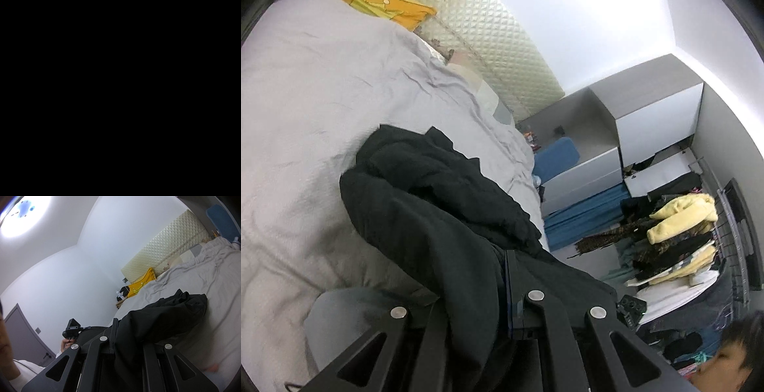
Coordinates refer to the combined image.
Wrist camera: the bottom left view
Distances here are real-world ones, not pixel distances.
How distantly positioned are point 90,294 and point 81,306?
1.110 ft

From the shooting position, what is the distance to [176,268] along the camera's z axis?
0.808 meters

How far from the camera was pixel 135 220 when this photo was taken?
3.789ft

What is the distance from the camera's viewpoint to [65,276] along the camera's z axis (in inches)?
63.46

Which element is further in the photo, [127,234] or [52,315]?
[127,234]

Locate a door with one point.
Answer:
(22, 331)

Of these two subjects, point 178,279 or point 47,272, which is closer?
point 178,279

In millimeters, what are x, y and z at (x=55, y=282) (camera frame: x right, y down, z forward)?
(-1251, -282, 1433)

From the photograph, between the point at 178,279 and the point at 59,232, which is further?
the point at 59,232

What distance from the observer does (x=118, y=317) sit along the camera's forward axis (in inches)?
49.04

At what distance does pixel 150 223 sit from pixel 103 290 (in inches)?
64.98

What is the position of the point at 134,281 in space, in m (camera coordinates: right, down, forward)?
(0.284, -0.310, 1.838)

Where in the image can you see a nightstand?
(120, 301)

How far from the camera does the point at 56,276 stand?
1484 mm

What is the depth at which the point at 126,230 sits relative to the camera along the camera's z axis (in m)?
1.359

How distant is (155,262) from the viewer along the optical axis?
1.369 meters

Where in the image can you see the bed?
(211, 331)

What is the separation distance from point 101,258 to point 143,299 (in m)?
1.564

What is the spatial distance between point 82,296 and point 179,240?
1.925 m

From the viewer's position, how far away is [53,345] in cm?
102.8
